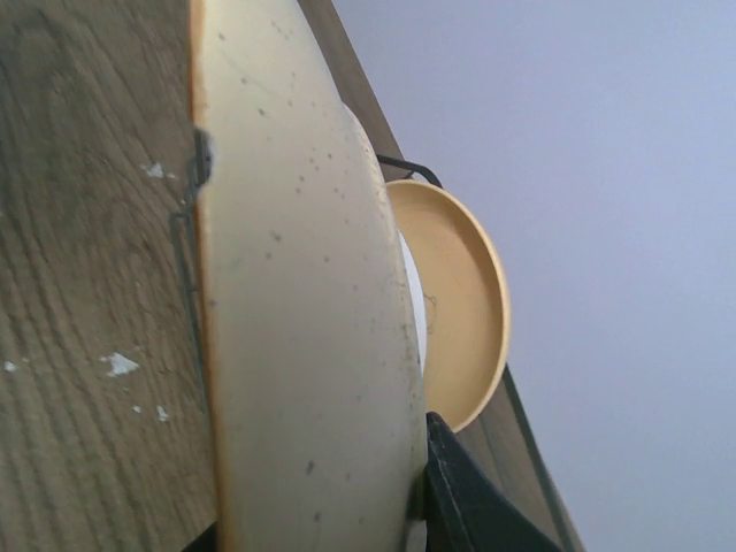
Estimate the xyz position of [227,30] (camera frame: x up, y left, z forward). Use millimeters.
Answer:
(29, 16, 52)

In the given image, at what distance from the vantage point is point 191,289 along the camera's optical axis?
1.139 feet

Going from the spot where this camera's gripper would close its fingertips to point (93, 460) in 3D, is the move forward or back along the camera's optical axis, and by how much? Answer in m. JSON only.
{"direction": "forward", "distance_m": 0.170}

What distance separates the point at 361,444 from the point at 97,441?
27.9cm

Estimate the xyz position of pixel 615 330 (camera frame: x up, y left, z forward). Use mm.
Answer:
(-62, -283, 504)

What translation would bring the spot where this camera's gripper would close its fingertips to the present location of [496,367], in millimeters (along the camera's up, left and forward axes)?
(-24, -82, 193)

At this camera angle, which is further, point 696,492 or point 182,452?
point 696,492

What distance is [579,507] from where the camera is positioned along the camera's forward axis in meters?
0.570

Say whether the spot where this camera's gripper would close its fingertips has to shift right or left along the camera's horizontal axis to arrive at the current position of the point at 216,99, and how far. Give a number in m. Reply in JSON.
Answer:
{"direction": "left", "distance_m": 0.017}

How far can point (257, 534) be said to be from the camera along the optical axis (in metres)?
0.042

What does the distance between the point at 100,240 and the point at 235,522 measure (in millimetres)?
332

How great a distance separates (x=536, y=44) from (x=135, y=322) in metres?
0.502

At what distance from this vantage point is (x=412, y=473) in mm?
69

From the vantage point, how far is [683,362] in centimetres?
46.5

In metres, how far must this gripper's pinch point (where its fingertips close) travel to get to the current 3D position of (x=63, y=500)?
0.247

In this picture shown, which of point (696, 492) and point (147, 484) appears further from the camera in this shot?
point (696, 492)

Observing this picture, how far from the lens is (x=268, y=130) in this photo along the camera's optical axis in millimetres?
54

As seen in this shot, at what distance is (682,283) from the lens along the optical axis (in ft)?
1.488

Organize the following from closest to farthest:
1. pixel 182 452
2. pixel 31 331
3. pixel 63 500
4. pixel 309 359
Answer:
1. pixel 309 359
2. pixel 63 500
3. pixel 31 331
4. pixel 182 452

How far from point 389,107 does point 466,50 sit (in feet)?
0.452

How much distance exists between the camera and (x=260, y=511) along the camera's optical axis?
42mm

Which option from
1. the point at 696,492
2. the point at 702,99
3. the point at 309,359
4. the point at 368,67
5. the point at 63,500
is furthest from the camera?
the point at 368,67

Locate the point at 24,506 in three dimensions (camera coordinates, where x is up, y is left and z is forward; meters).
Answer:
(-0.123, 0.182, 0.237)

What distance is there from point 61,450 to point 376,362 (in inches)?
10.86

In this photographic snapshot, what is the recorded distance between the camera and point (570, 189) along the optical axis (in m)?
0.510

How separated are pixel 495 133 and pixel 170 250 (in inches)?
16.04

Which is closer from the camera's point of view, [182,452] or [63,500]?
[63,500]
